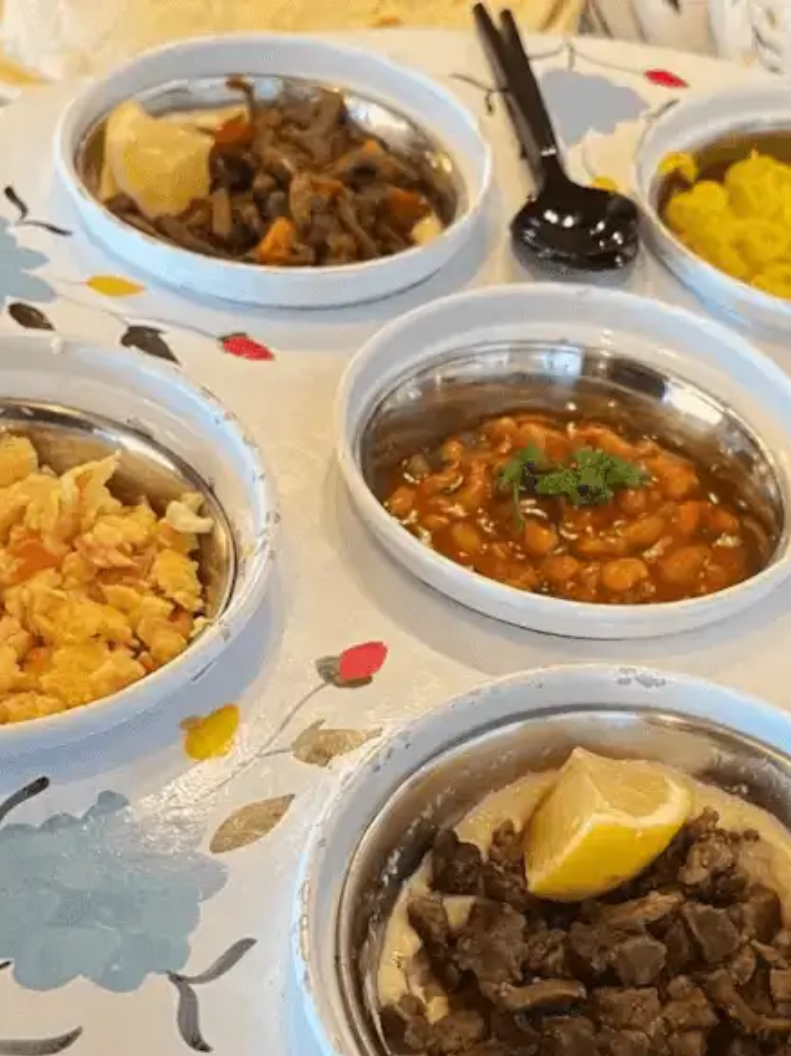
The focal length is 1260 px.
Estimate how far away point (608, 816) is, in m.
0.298
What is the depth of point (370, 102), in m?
0.492
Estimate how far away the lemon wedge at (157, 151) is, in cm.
46.4
